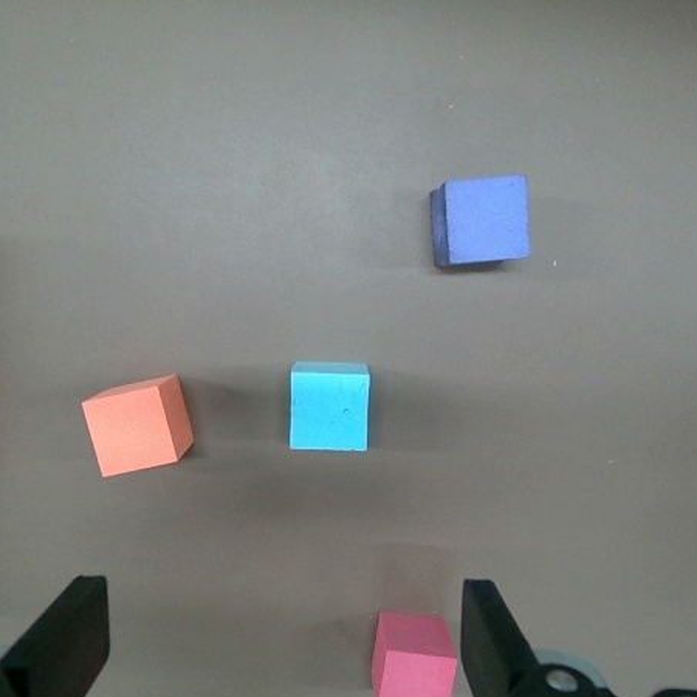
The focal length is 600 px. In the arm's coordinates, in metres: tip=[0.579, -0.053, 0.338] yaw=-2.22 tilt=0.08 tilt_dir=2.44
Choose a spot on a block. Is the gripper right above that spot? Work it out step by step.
Block: pixel (140, 420)
Where the gripper would land: (313, 385)
Gap right in the picture ≈ -0.129 m
Gap up in the picture ≈ -0.023 m
Picture right, in the arm's axes = (cos(yaw), sin(yaw)) = (cos(-2.22), sin(-2.22)) = (-0.605, -0.797)
Picture up, in the arm's axes = (-sin(yaw), cos(yaw)) = (0.797, -0.605)
Move = gap right × picture right + gap up × picture up = -0.129 × (-0.605, -0.797) + (-0.023) × (0.797, -0.605) = (0.060, 0.117) m
New position = tip + move = (0.579, -0.053) + (0.060, 0.117) = (0.639, 0.064) m
Length of the move = √(0.060² + 0.117²) = 0.131 m
Lined up (within 0.02 m)? 0.131 ≥ 0.02, so no
